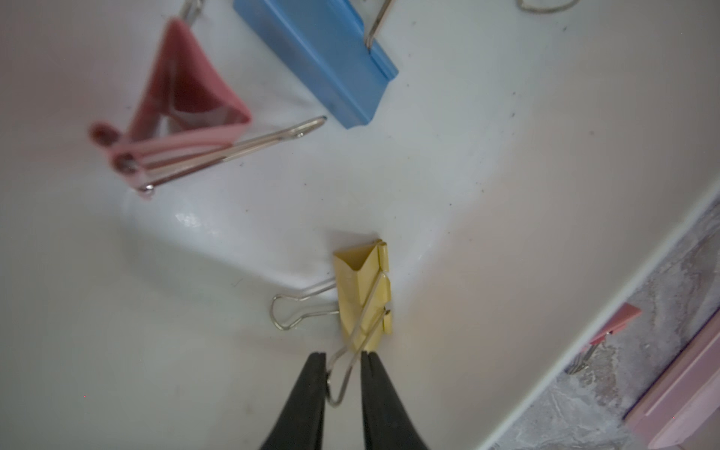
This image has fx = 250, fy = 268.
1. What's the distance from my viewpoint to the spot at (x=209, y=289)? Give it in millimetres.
108 mm
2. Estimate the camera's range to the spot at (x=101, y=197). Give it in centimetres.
8.9 cm
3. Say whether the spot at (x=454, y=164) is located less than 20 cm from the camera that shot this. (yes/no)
yes
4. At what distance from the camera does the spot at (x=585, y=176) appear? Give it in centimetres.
9.5 cm
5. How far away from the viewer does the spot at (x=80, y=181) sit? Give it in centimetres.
8.6 cm
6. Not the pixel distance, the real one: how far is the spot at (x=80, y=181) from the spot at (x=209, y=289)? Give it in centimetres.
5.6 cm
